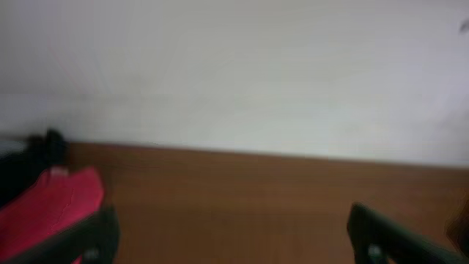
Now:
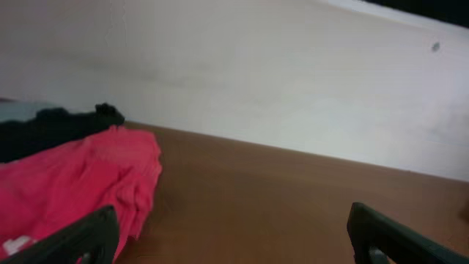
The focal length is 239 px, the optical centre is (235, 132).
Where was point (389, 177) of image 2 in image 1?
[380, 179]
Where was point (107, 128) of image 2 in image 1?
[39, 178]
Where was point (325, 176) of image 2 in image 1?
[299, 192]
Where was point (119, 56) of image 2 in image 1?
[37, 75]
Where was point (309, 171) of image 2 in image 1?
[282, 188]
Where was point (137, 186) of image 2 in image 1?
out of view
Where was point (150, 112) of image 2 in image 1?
[100, 128]
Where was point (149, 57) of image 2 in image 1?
[74, 73]
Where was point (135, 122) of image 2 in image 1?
[85, 141]
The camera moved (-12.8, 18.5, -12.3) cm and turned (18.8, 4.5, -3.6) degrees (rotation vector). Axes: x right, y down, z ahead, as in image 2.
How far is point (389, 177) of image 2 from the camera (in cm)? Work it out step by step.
In image 1: (380, 179)
Lens distortion: small
With the camera's turn undone = (380, 179) rotated by (-18.8, -4.5, 3.6) degrees = (367, 275)
Shift in y = 275 - 177 = 98 px
Pixels from centre = 275 - 132 = 143 px
Depth = (focal length × move down - pixels from centre × move ahead) / shift = (239 × 18.5 - 143 × (-12.3)) / 98 = (4421.5 - (-1758.9)) / 98 = 6180.4 / 98 = 63.1 cm
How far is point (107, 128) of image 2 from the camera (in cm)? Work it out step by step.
In image 1: (39, 178)
Lens distortion: small
With the camera's turn undone = (39, 178) rotated by (-18.8, -4.5, 3.6) degrees = (-29, 259)
Shift in x = -29 - 107 = -136 px
Pixels from centre = -29 - 235 = -264 px
Depth = (focal length × move right - pixels from centre × move ahead) / shift = (239 × (-12.8) - (-264) × (-12.3)) / (-136) = (-3059.2 - 3247.2) / (-136) = -6306.4 / (-136) = 46.4 cm
